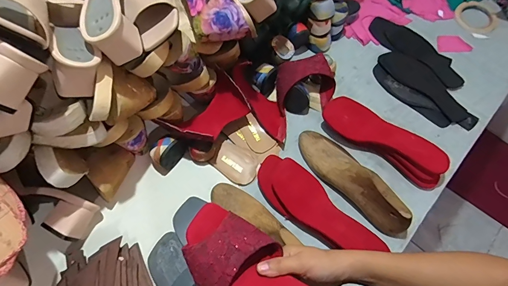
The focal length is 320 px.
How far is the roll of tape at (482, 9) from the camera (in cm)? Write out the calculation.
Edges: (458, 5), (493, 30)
Real size ≈ 10.9 cm
Size in pixels = √((493 - 458)² + (30 - 5)²) = 43 px
Distance = focal length · real size / size in pixels = 320 · 10.9 / 43 = 81.1 cm
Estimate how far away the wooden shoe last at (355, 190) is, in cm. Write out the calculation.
Edges: (300, 134), (408, 228)
Real size ≈ 25.1 cm
Size in pixels = √((408 - 300)² + (228 - 134)²) = 143 px
Distance = focal length · real size / size in pixels = 320 · 25.1 / 143 = 56.2 cm
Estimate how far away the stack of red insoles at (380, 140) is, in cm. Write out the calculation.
Edges: (328, 101), (443, 176)
Real size ≈ 26.4 cm
Size in pixels = √((443 - 328)² + (176 - 101)²) = 137 px
Distance = focal length · real size / size in pixels = 320 · 26.4 / 137 = 61.7 cm
